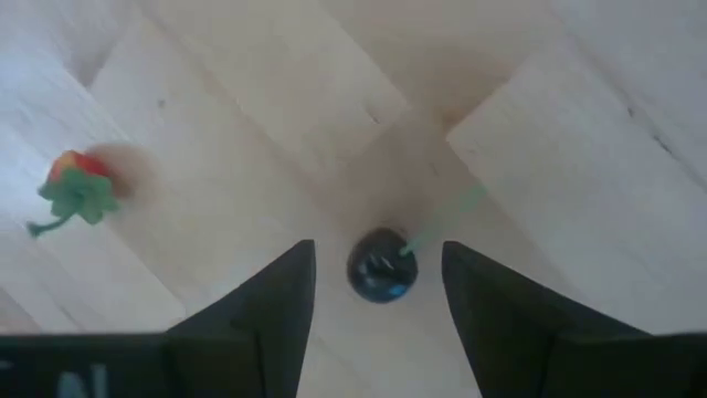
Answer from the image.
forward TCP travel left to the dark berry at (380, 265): 10 millimeters
